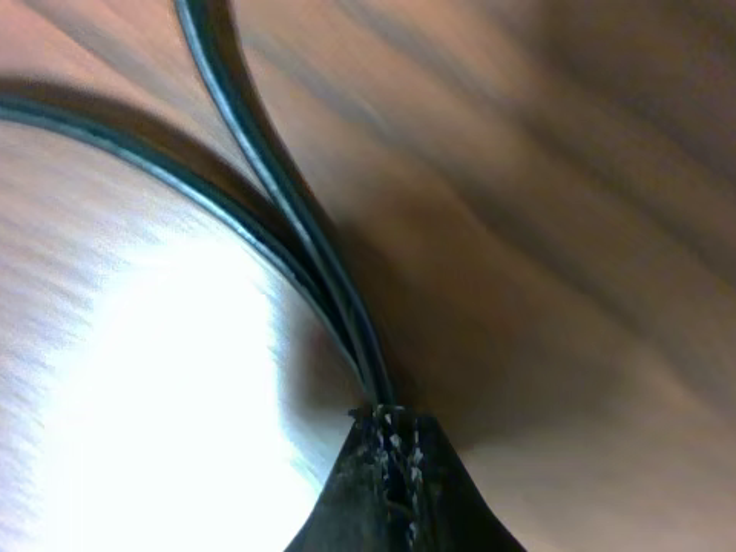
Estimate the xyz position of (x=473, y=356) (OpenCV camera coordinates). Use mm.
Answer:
(20, 15, 92)

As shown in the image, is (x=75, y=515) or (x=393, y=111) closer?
(x=393, y=111)

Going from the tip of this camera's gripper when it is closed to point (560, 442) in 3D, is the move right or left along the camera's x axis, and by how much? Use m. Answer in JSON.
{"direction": "right", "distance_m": 0.035}

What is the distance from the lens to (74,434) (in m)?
0.098

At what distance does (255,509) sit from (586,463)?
0.221 feet

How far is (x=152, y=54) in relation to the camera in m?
0.079

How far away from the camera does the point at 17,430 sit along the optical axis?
98 mm

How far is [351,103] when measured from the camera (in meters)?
0.081

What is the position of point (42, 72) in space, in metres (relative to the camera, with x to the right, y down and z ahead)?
(-0.052, -0.033, 0.080)

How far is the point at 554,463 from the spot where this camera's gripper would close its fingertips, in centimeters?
3.5

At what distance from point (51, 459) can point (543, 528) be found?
0.100 metres

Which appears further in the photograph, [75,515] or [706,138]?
[75,515]

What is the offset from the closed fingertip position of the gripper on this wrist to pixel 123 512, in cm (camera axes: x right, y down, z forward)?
(-5.3, 1.4, 0.7)

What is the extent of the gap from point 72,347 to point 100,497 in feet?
0.107

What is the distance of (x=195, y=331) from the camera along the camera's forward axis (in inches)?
3.62

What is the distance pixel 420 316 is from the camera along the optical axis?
0.296 feet

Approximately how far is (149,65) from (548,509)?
0.111 meters

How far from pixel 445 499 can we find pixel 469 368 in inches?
1.30

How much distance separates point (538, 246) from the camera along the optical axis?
8.7cm

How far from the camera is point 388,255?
87 millimetres

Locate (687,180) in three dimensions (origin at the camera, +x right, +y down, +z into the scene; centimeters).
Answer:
(5.5, -1.6, 8.3)

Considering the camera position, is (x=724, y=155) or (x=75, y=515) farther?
(x=75, y=515)

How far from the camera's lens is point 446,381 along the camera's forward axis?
9.4 cm

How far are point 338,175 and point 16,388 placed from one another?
2.88 inches
